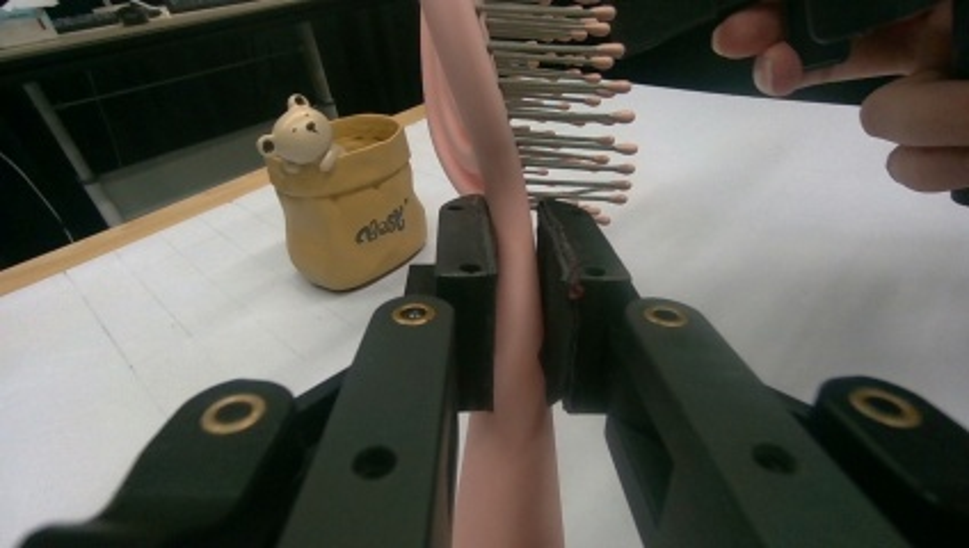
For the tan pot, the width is 73 millimeters.
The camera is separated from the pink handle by 94 millimeters.
